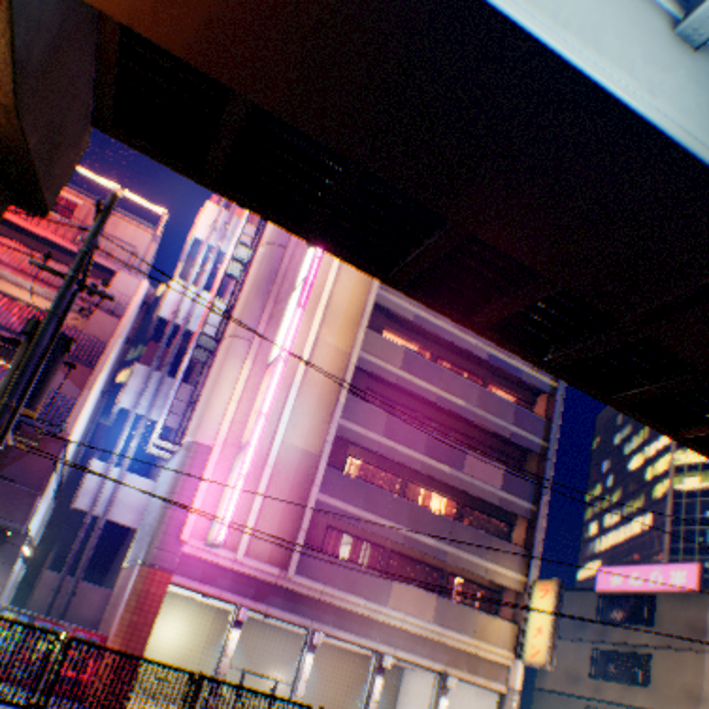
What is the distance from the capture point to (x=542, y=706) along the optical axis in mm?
33134

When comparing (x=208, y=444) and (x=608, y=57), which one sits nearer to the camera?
(x=608, y=57)

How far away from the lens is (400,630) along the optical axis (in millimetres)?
21697

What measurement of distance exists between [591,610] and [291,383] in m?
23.4

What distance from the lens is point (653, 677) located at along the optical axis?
28.6 m

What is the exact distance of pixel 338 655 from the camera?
27599 millimetres

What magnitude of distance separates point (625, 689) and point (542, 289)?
2870cm

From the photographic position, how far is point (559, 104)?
5803mm

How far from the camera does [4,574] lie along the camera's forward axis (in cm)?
1660

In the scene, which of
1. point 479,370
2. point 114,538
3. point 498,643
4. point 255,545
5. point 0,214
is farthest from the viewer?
point 479,370

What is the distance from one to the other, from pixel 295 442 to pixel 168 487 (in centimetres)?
495

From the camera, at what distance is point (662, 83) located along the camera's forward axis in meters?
6.02

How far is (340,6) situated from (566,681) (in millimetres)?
36566

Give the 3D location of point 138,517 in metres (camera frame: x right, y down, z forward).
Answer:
(-8.88, 6.77, 23.47)

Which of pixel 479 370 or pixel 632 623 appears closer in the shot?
pixel 479 370

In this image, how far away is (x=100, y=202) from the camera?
11438mm

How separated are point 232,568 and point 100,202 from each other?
13.1 m

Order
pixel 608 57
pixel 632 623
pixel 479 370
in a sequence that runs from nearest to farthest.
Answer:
pixel 608 57 < pixel 479 370 < pixel 632 623

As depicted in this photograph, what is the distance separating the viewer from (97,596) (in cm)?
2169

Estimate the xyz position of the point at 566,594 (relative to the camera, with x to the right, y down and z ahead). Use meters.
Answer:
(12.76, 14.72, 35.74)

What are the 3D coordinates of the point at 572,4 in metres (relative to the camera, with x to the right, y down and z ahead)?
(1.81, -2.89, 5.75)

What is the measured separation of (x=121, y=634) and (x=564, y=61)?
61.7ft

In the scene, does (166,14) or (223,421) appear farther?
(223,421)
